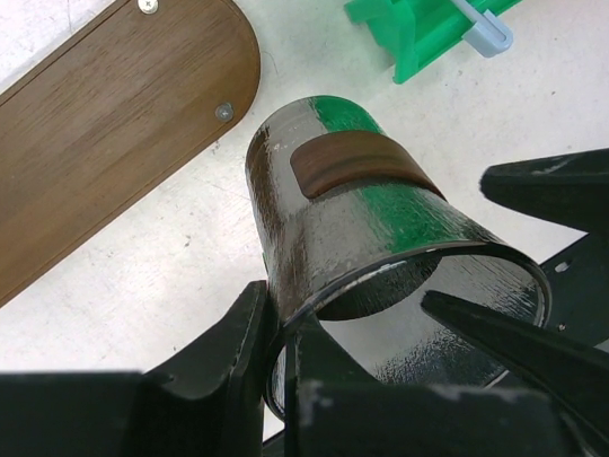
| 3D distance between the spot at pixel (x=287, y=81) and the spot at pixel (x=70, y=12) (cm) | 15 |
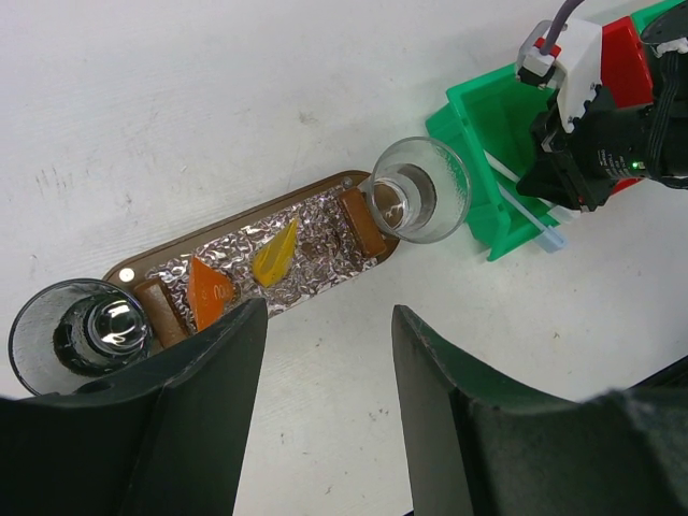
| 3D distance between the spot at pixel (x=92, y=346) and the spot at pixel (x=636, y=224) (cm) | 63 |
